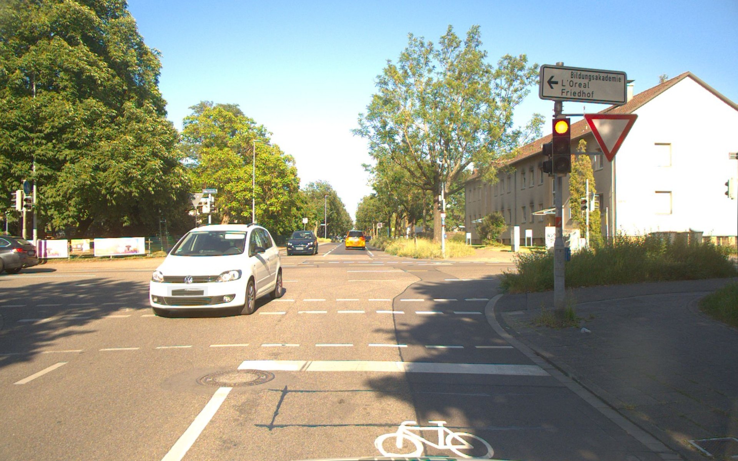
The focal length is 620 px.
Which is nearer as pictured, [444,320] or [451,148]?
[444,320]

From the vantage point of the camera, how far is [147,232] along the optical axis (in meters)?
38.2

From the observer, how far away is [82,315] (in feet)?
37.7

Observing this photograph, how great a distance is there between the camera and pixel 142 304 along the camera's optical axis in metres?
12.9

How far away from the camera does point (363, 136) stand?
3887cm

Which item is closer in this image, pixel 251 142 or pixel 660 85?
pixel 660 85

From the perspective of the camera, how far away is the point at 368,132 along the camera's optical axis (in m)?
38.6

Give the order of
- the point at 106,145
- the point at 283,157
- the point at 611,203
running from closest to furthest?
the point at 106,145 → the point at 611,203 → the point at 283,157

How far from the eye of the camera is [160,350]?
26.1 feet

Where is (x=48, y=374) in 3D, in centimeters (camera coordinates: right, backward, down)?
(-356, -676, 154)

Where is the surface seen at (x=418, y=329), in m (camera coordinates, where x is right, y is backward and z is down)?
(0.66, -9.53, 1.50)

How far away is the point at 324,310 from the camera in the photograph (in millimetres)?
11402

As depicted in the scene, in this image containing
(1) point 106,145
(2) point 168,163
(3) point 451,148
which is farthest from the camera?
(3) point 451,148

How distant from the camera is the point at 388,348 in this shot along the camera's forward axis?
7.86 meters

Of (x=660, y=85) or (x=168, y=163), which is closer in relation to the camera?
(x=168, y=163)

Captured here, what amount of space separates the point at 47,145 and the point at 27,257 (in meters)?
7.83

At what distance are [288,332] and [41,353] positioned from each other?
3.21 metres

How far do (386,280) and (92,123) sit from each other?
1944 centimetres

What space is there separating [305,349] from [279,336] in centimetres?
103

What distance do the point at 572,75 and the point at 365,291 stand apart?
7.24 m

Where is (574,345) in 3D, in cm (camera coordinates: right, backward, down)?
(259, -803, 147)

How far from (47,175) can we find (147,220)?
5.06m

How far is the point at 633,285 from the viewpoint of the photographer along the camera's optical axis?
13.2 meters
